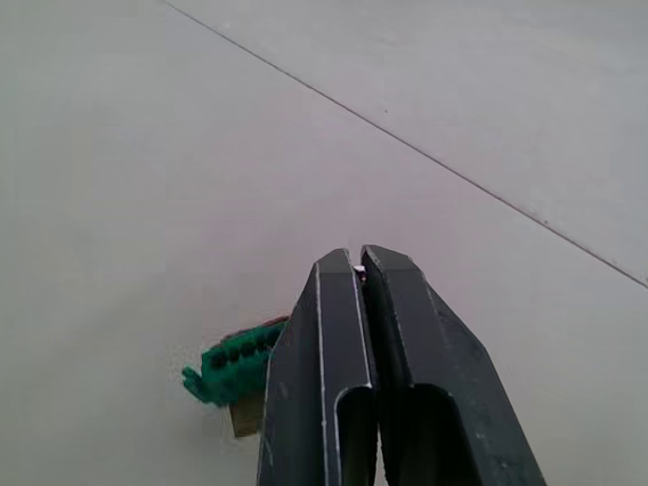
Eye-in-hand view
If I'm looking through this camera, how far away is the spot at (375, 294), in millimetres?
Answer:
Its depth is about 75 millimetres.
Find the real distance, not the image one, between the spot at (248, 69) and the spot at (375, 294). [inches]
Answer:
I'd say 7.4 inches.
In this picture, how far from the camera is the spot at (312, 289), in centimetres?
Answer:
Maybe 7.4 centimetres.
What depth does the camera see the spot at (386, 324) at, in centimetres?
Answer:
About 6.8 centimetres from the camera.
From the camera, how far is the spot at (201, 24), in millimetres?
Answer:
It's roughly 254 millimetres from the lens.
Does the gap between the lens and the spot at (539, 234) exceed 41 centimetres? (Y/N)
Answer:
N.
